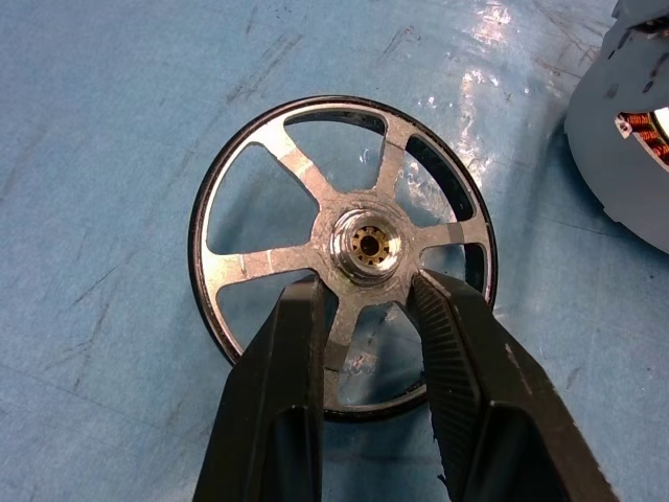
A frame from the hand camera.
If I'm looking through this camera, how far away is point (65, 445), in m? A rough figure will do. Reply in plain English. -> Point (65, 445) is at a depth of 0.11 m.
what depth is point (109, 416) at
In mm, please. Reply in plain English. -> From the lens, point (109, 416) is about 112 mm away.
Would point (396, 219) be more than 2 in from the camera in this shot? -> yes
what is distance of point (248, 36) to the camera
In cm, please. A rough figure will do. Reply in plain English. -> Along the camera's viewing axis, point (248, 36) is 17 cm out.
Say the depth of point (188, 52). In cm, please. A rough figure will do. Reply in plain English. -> From the viewpoint of this photo, point (188, 52) is 16 cm away.
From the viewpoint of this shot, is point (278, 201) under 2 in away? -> no
